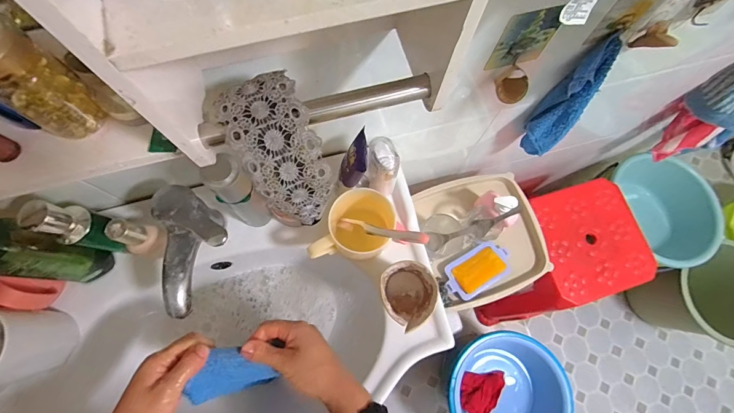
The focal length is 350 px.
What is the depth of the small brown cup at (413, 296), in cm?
46.6
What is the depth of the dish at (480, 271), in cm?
72.4
